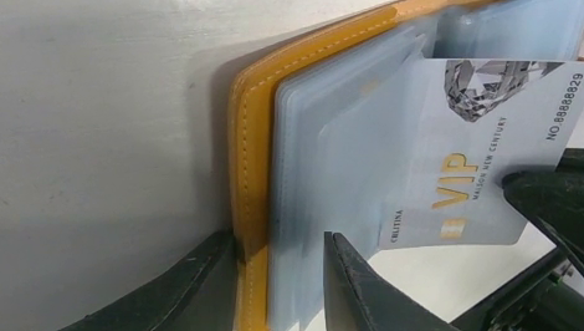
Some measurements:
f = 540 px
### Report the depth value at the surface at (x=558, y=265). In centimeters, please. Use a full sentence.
The surface at (x=558, y=265) appears at a camera distance of 49 centimeters.

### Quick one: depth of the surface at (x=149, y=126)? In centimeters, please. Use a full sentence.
In camera coordinates, the surface at (x=149, y=126) has a depth of 11 centimeters.

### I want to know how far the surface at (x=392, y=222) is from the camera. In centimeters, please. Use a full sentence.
Along the camera's viewing axis, the surface at (x=392, y=222) is 19 centimeters out.

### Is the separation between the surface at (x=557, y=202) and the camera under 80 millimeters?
nope

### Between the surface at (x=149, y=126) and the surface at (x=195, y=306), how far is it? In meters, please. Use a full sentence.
Taking depth into account, the surface at (x=195, y=306) and the surface at (x=149, y=126) are 0.04 meters apart.

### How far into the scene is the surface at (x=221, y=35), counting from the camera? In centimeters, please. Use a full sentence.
From the lens, the surface at (x=221, y=35) is about 11 centimeters away.

